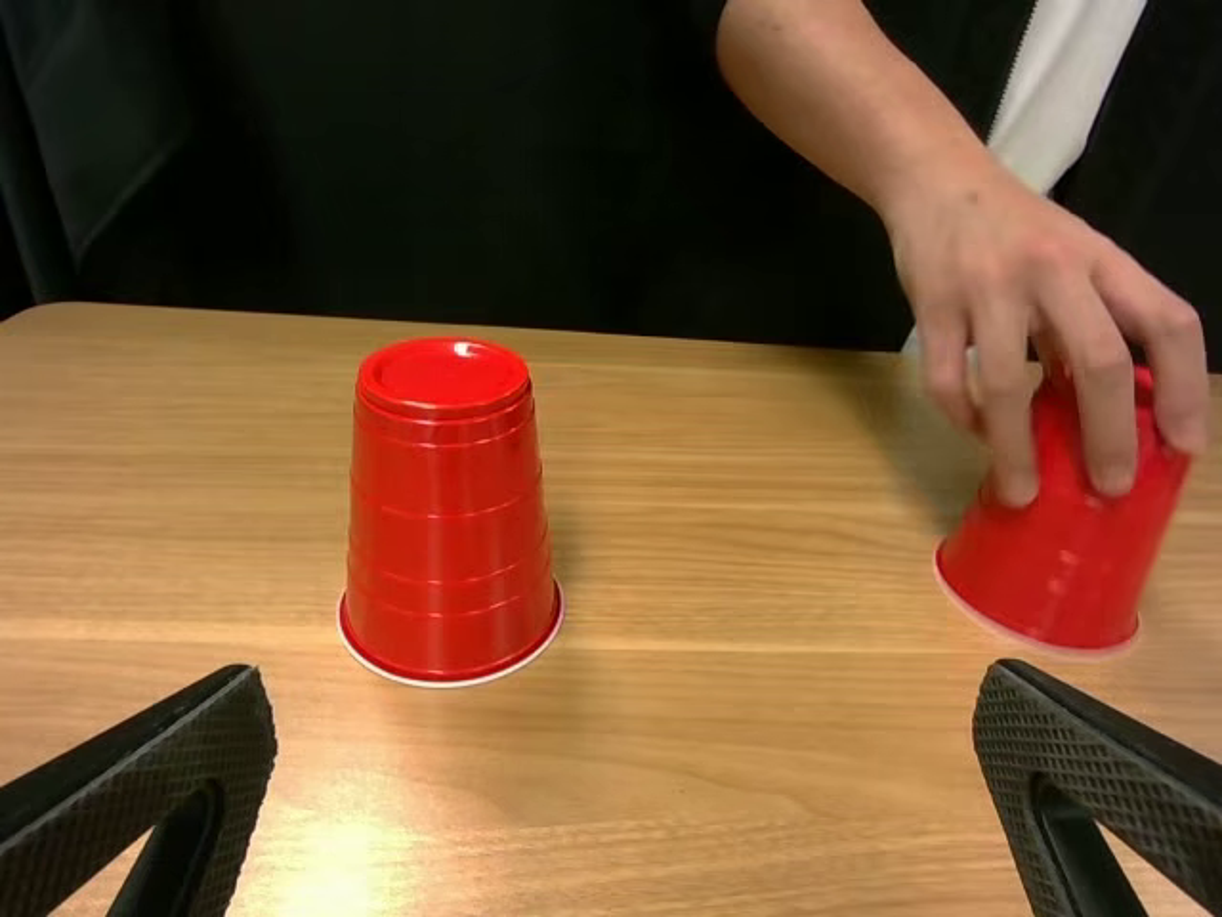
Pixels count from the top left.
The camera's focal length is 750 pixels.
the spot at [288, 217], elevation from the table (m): 0.07
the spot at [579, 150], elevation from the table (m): 0.14
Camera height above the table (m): 0.23
